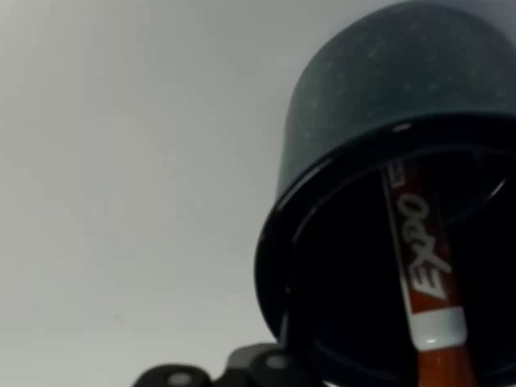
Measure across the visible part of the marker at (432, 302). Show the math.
True span ≈ 1.6 cm
Edge pixels: (405, 308), (458, 297)
Span in pixels = √((458 − 405)² + (308 − 297)²) = 54 px
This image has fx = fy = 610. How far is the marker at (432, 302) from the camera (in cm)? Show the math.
Depth = focal length × true span / span in pixels = 610 × 1.6 / 54 = 18.1 cm
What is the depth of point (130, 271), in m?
0.29
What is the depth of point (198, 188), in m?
0.26
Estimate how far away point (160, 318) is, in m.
0.31
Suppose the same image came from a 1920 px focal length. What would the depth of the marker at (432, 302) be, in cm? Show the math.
Depth = focal length × true span / span in pixels = 1920 × 1.6 / 54 = 56.9 cm
